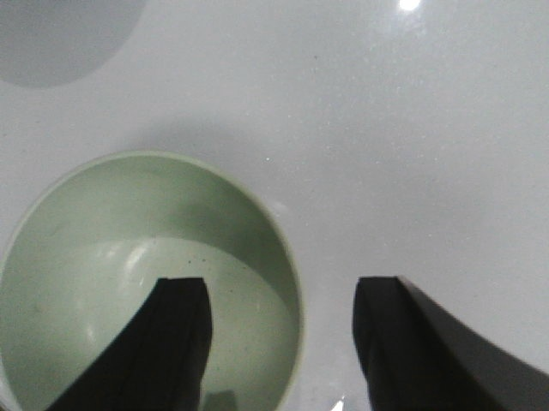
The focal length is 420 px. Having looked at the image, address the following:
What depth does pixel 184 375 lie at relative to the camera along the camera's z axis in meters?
0.08

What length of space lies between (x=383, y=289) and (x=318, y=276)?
0.372 ft

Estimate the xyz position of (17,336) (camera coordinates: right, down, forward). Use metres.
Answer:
(-0.110, 0.061, 0.184)

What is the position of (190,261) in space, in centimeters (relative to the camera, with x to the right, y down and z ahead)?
(-4.4, 3.6, 22.8)

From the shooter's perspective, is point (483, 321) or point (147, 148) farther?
point (147, 148)

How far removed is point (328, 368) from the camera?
0.691ft

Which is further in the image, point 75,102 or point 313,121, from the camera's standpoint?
point 75,102

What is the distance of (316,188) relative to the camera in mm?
221

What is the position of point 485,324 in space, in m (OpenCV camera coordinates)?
(0.101, 0.061, 0.201)

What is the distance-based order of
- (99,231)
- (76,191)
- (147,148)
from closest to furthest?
(76,191), (99,231), (147,148)

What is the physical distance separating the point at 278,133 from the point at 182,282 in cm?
13.8

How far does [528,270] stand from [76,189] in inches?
8.24

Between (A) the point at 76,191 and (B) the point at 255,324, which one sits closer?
(A) the point at 76,191

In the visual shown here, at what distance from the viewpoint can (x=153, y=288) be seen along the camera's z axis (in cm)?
10.3

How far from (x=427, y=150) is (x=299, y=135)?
0.07 m

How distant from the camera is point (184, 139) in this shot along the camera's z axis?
238 millimetres

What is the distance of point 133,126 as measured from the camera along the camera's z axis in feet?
0.80

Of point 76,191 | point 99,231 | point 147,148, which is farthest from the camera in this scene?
point 147,148

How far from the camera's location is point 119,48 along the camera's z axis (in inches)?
9.87

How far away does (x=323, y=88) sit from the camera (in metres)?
0.23

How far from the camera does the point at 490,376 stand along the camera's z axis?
0.07 meters

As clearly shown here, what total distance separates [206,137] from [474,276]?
0.15m

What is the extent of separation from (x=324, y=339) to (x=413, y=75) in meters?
0.14
